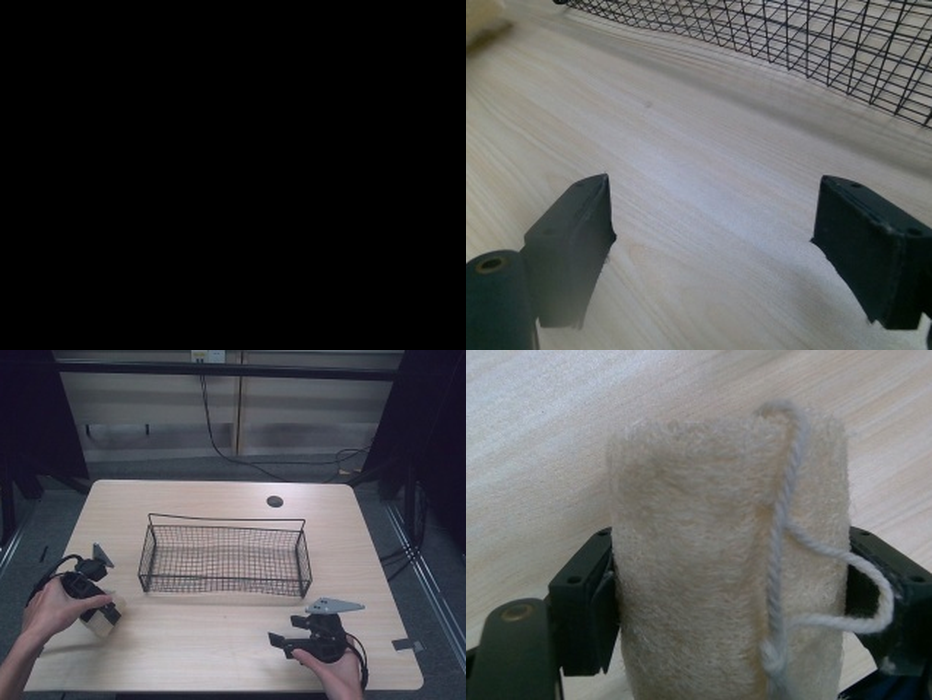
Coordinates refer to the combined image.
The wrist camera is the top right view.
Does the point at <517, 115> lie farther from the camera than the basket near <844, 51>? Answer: yes
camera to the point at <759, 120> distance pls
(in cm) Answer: That's 18.7 cm.
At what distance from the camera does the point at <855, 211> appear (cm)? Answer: It's about 8.4 cm away.
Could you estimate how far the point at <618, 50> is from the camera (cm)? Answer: Close to 25.8 cm.
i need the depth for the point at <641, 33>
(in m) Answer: The camera is 0.262 m from the point at <641, 33>.
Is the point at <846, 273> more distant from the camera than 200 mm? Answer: no
